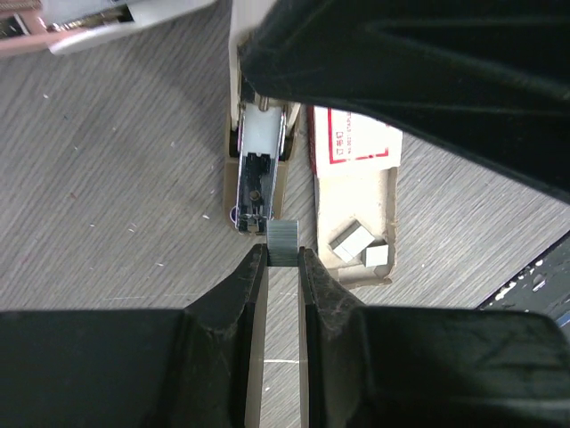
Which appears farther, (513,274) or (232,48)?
(513,274)

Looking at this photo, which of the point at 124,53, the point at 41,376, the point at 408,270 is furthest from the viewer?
the point at 408,270

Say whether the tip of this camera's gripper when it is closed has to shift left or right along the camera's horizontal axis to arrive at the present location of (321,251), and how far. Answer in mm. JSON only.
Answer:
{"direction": "right", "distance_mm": 21}

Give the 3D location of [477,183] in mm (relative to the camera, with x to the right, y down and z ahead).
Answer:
(101, -17, 182)

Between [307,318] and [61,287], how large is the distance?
0.481ft

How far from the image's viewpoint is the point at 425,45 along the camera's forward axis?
0.050 meters

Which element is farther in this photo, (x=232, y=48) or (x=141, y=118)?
(x=141, y=118)

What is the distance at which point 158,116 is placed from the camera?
142mm

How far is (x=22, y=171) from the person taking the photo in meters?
0.143

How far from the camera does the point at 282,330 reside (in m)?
0.204

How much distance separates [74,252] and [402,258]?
0.550 ft

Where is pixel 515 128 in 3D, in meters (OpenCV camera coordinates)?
(0.040, -0.015, 0.060)

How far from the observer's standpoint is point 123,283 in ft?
0.569

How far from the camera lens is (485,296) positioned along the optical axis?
0.220 meters

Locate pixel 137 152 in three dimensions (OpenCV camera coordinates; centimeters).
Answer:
(-6.2, -2.7, 14.7)

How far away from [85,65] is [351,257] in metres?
0.144

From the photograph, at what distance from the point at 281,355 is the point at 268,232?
0.361 ft

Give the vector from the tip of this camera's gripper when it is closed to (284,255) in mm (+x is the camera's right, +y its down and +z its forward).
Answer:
(2, -1, -12)

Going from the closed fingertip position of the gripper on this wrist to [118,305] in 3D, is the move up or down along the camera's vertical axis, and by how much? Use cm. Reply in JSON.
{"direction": "down", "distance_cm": 2.9}

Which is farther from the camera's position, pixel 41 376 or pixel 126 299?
pixel 126 299

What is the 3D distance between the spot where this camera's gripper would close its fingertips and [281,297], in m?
0.052

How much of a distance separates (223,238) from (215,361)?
0.124 m

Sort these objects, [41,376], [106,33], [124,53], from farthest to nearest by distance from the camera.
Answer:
[124,53] > [106,33] > [41,376]

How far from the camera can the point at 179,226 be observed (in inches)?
6.50

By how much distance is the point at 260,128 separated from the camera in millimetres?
132

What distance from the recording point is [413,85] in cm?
6.1

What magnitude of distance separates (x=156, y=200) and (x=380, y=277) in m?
0.122
